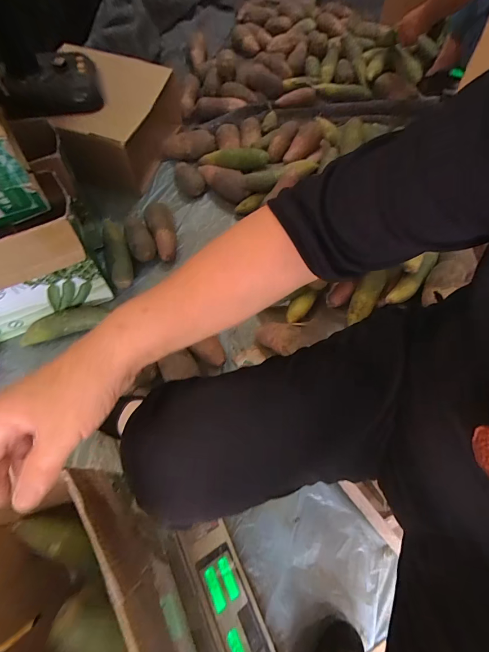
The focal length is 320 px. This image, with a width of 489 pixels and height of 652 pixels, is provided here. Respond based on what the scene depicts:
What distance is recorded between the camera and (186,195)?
0.932m

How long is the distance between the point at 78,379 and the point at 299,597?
0.580 metres

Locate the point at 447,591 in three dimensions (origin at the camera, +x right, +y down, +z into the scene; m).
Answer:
(0.185, 0.242, 0.291)

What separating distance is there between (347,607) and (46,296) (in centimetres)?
81.3

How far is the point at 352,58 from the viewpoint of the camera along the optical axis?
1.228 m

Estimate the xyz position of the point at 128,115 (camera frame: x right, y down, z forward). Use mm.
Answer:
(-359, -650, 985)

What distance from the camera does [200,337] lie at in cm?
26.6

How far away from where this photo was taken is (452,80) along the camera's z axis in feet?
3.674

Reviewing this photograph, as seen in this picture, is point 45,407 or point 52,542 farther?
point 52,542

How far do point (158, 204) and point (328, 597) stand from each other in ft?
3.111

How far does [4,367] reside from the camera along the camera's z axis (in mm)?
706

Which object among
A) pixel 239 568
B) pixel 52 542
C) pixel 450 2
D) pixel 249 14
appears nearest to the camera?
pixel 52 542

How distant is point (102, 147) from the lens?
79.6 cm

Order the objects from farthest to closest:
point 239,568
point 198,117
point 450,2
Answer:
point 198,117, point 450,2, point 239,568

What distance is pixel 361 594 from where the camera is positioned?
543 mm

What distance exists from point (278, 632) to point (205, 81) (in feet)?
5.125

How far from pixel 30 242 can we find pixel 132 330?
1.543ft

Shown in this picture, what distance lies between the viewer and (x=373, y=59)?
1201 millimetres

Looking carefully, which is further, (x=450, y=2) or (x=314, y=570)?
(x=450, y=2)

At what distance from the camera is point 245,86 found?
112.3cm

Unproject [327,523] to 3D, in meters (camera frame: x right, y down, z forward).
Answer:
(0.151, 0.362, 0.585)

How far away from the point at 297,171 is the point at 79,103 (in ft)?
2.017

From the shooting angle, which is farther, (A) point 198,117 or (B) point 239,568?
(A) point 198,117
